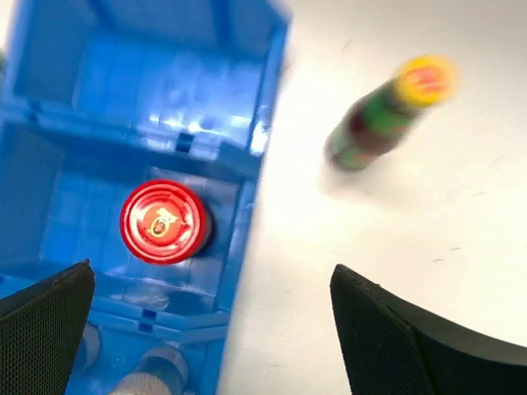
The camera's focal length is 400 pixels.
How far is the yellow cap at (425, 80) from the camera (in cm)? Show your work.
Actual span ~ 3.3 cm
Opposite edges: (418, 57), (433, 104)
Span in the image = sqrt((433 - 418)**2 + (104 - 57)**2) = 49 px
Distance from the camera = focal length * actual span / span in the image = 400 * 3.3 / 49 = 26.9 cm
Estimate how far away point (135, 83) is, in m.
0.454
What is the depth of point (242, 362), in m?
0.436
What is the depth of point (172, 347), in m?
0.438
